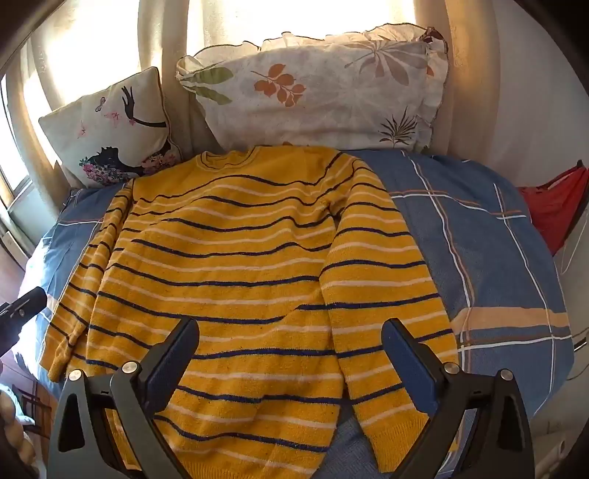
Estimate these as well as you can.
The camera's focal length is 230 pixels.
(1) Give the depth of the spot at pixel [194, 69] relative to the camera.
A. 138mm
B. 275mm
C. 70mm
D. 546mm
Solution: B
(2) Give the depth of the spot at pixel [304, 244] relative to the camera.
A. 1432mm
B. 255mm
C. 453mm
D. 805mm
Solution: B
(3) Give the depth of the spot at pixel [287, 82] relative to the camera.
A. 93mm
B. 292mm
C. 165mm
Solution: B
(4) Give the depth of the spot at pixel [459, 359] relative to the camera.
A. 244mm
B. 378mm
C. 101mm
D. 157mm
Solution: D
